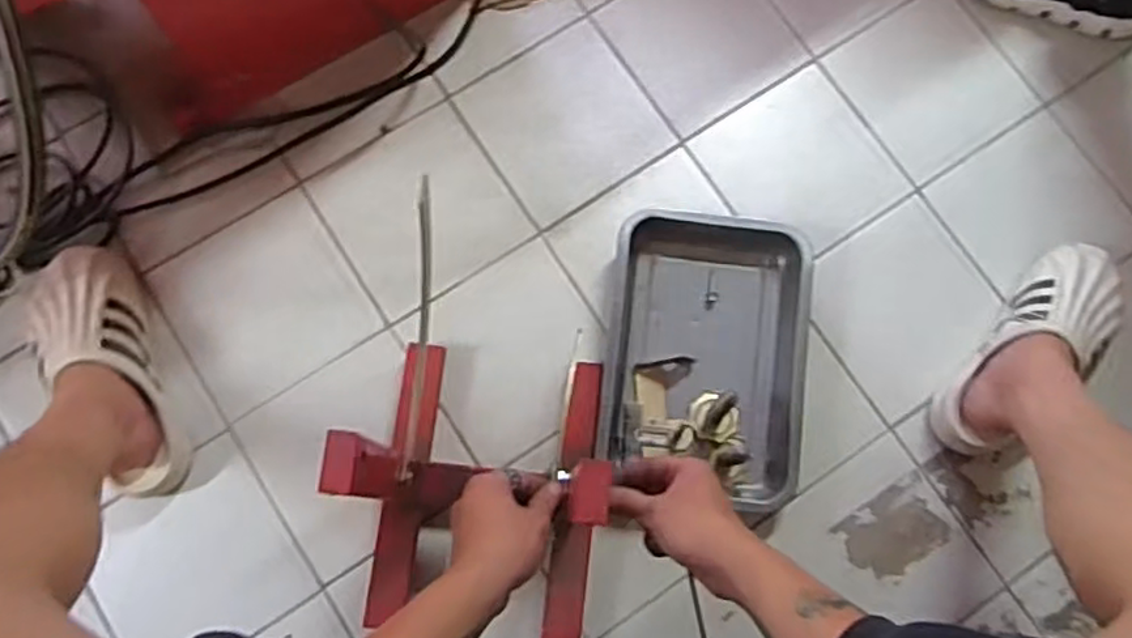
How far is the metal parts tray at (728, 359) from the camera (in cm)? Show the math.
Opposite edges: (749, 218), (749, 517)
True span ≈ 32.0 cm
Apparent span = 517 − 218 = 299 px
Focal length ≈ 840 px
Depth = focal length × true span ÷ apparent span = 840 × 32.0 ÷ 299 = 89.9 cm
